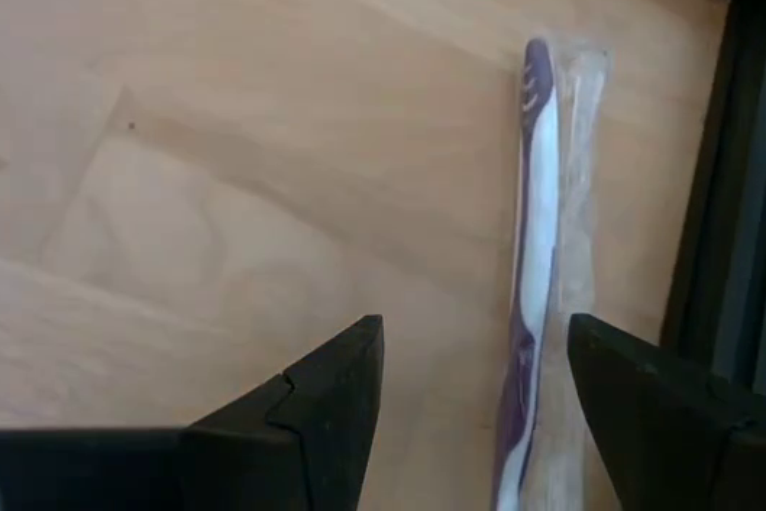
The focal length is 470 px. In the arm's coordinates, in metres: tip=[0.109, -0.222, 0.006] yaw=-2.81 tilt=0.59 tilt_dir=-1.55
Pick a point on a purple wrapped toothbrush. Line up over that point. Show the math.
Purple wrapped toothbrush: pixel (533, 265)
Spot straight below the gripper: (461, 332)
Offset right in the image ≈ 0.018 m
Offset up in the image ≈ 0.017 m
Image right, in the arm's axes = (cos(yaw), sin(yaw)) = (cos(-2.81), sin(-2.81)) = (-0.946, -0.326)
Image up, in the arm's axes = (-sin(yaw), cos(yaw)) = (0.326, -0.946)
Move = offset right × image right + offset up × image up = 0.018 × (-0.946, -0.326) + 0.017 × (0.326, -0.946) = (-0.011, -0.022) m
New position = tip + move = (0.109, -0.222) + (-0.011, -0.022) = (0.098, -0.244) m
Distance to move = √((-0.011)² + (-0.022)²) = 0.025 m
Lined up before the move (within 0.02 m)? 0.025 ≥ 0.02, so no
